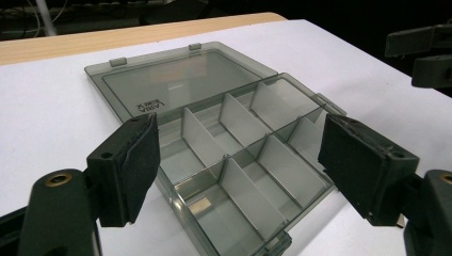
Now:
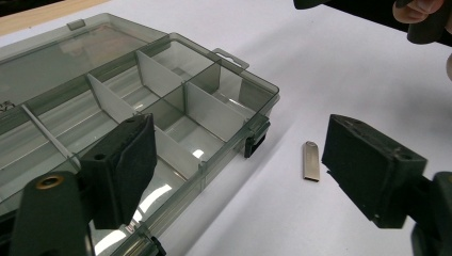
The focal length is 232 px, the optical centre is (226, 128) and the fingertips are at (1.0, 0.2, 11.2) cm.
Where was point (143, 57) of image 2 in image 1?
[264, 88]
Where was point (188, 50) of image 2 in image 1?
[294, 90]
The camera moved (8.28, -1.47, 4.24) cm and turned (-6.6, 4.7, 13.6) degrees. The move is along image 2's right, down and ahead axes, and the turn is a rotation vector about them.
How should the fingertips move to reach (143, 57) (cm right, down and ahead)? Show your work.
Match in image 1: (264, 88)
Lens distortion: small
Without the rotation = (264, 88) rotated by (6.6, -4.7, -13.6) degrees = (232, 55)
Disparity in x = 232 - 143 = 89 px
Pixels from centre = 232 - 226 = 6 px
Depth = (focal length * move right - pixels from centre * move ahead) / disparity = (232 * 8.28 - 6 * 4.24) / 89 = (1920.96 - 25.44) / 89 = 1895.52 / 89 = 21.3 cm
Right of the camera = (x - centre x) * depth / focal length = (143 - 226) * 21.3 / 232 = -7.6 cm
Down from the camera = (y - centre y) * depth / focal length = (57 - 128) * 21.3 / 232 = -6.5 cm
From the fingertips = (right, down, depth) - fingertips = (-7.6, -6.5, 21.3) - (1.0, 0.2, 11.2) = (-8.6, -6.7, 10.1) cm
Would closing now pinch that exact spot? no
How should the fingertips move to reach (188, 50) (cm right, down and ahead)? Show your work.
Match in image 1: (294, 90)
Lens distortion: small
Without the rotation = (294, 90) rotated by (6.6, -4.7, -13.6) degrees = (262, 50)
Disparity in x = 262 - 188 = 74 px
Pixels from centre = 262 - 226 = 36 px
Depth = (focal length * move right - pixels from centre * move ahead) / disparity = (232 * 8.28 - 36 * 4.24) / 74 = (1920.96 - 152.64) / 74 = 1768.32 / 74 = 23.9 cm
Right of the camera = (x - centre x) * depth / focal length = (188 - 226) * 23.9 / 232 = -3.9 cm
Down from the camera = (y - centre y) * depth / focal length = (50 - 128) * 23.9 / 232 = -8.0 cm
From the fingertips = (right, down, depth) - fingertips = (-3.9, -8.0, 23.9) - (1.0, 0.2, 11.2) = (-4.9, -8.2, 12.7) cm
Would closing now pinch that exact spot? no
